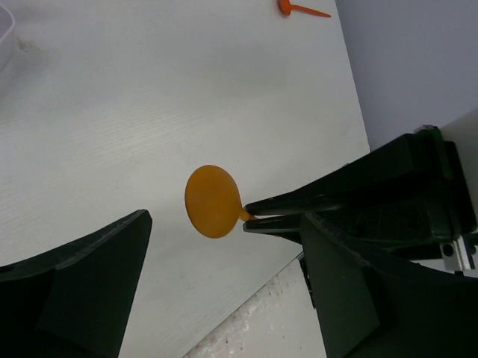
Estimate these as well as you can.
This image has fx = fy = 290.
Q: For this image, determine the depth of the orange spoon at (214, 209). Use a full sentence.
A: The estimated depth of the orange spoon at (214, 209) from the camera is 17.3 cm.
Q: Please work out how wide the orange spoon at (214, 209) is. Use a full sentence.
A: The span of the orange spoon at (214, 209) from edge to edge is 3.4 cm.
